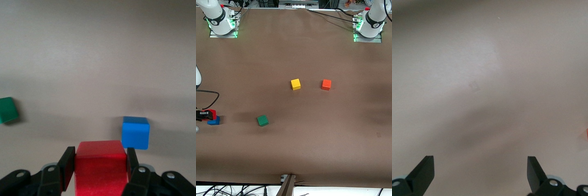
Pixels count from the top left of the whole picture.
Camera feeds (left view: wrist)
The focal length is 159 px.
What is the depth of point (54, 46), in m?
0.32
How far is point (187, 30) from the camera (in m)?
0.30
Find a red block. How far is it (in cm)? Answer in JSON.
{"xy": [101, 165], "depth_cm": 14.9}
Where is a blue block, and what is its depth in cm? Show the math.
Position in the image: (136, 132)
Endpoints: (121, 132), (149, 134)
Span in pixels = √((149 - 121)² + (134 - 132)²) = 28 px
Real span ≈ 4.8 cm
Depth = focal length × real span / span in pixels = 159 × 4.8 / 28 = 27.3 cm
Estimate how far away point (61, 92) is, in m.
0.33
